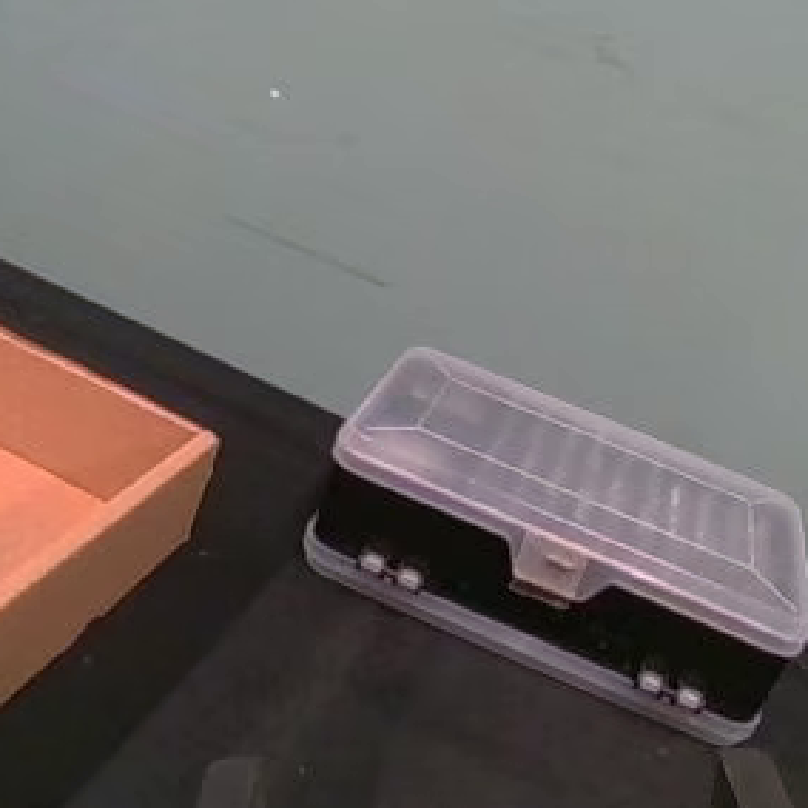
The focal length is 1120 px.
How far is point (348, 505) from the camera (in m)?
0.35
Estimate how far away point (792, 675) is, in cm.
40.3
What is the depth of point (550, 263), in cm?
67.5
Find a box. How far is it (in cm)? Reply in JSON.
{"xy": [516, 522], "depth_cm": 34.3}
